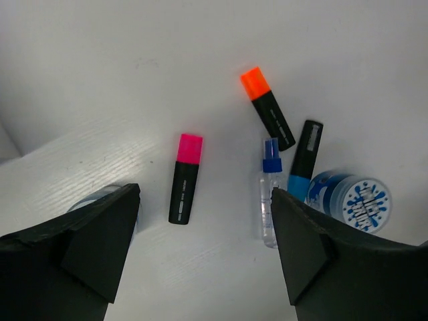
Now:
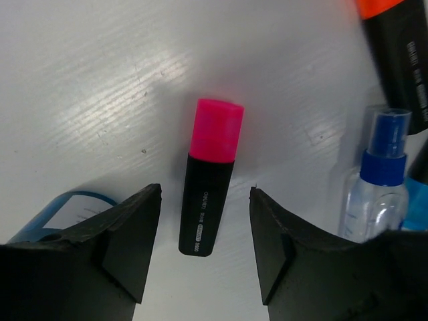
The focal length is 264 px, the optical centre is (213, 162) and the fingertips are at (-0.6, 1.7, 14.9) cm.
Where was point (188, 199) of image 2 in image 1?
[175, 185]
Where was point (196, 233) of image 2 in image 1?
[179, 207]
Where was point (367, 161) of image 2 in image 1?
[264, 162]
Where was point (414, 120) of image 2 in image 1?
[282, 143]
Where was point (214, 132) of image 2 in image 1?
[189, 148]
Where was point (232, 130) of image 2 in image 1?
[198, 148]
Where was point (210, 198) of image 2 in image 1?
[187, 184]
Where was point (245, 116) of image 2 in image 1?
[204, 141]
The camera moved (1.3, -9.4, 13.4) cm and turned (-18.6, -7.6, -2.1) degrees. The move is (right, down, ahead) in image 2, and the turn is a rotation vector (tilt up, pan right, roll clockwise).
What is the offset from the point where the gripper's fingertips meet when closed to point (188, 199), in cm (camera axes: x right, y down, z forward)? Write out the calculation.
In image 1: (175, 185)
Lens distortion: small
Corrected for the turn = (175, 185) rotated by (18.6, 7.6, 2.1) degrees = (211, 97)
Shift in y = 97 − 199 = -102 px
Pixels from centre = 97 − 162 = -65 px
Depth = (focal length × move down − pixels from centre × move ahead) ÷ shift = (264 × (-9.4) − (-65) × 13.4) ÷ (-102) = (-2481.6 − (-871)) ÷ (-102) = -1610.6 ÷ (-102) = 15.8 cm
Right of the camera = (x − centre x) × depth ÷ focal length = (188 − 213) × 15.8 ÷ 264 = -1.5 cm
Down from the camera = (y − centre y) × depth ÷ focal length = (199 − 162) × 15.8 ÷ 264 = 2.2 cm
From the fingertips = (right, down, depth) − fingertips = (-1.5, 2.2, 15.8) − (-0.6, 1.7, 14.9) = (-0.9, 0.5, 0.9) cm
Between the fingers? maybe
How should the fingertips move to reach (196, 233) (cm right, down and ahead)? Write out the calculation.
In image 1: (179, 207)
Lens distortion: small
Corrected for the turn = (179, 207) rotated by (18.6, 7.6, 2.1) degrees = (214, 120)
Shift in y = 120 − 233 = -113 px
Pixels from centre = 120 − 162 = -42 px
Depth = (focal length × move down − pixels from centre × move ahead) ÷ shift = (264 × (-9.4) − (-42) × 13.4) ÷ (-113) = (-2481.6 − (-562.8)) ÷ (-113) = -1918.8 ÷ (-113) = 17.0 cm
Right of the camera = (x − centre x) × depth ÷ focal length = (196 − 213) × 17.0 ÷ 264 = -1.1 cm
Down from the camera = (y − centre y) × depth ÷ focal length = (233 − 162) × 17.0 ÷ 264 = 4.6 cm
From the fingertips = (right, down, depth) − fingertips = (-1.1, 4.6, 17.0) − (-0.6, 1.7, 14.9) = (-0.5, 2.9, 2.1) cm
Between the fingers? no
